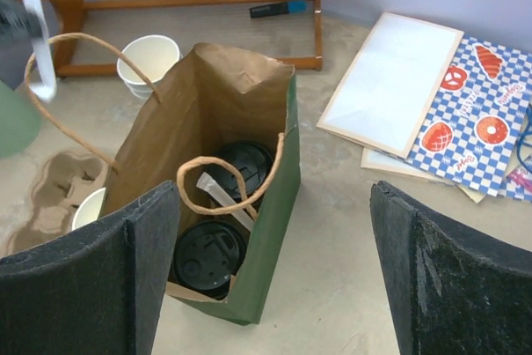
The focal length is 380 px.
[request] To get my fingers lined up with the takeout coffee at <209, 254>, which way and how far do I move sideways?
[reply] 73 mm to the left
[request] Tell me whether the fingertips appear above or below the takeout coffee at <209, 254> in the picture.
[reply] above
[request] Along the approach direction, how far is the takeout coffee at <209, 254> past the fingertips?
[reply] 88 mm
